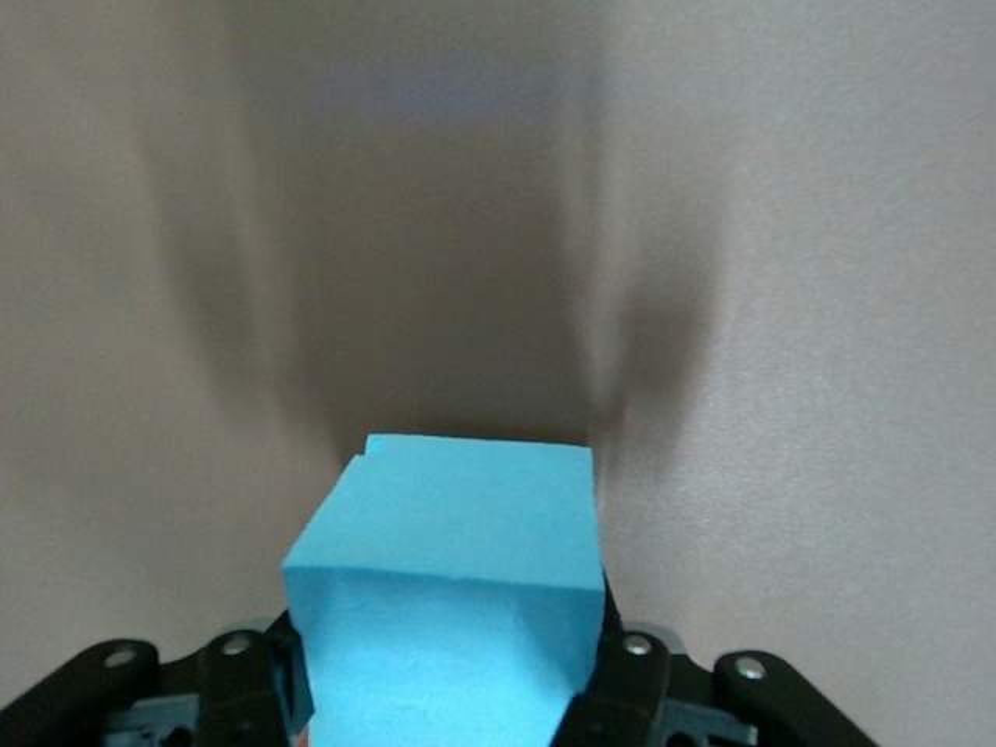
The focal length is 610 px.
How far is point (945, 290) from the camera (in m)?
0.137
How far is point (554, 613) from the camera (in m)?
0.109
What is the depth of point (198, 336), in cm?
17.6
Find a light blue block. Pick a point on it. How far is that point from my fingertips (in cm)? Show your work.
Where the fingertips would meet: pixel (465, 608), depth ≈ 16.4 cm
Light blue block: pixel (444, 575), depth ≈ 11.0 cm
Ahead = object depth − fingertip depth = 11.0 − 16.4 = -5.4 cm
Right of the fingertips ≈ 0.0 cm
Down from the fingertips ≈ -2.7 cm
Distance = √(ahead² + right² + down²) = √((-5.4)² + 0.0² + (-2.7)²) = 6.0 cm
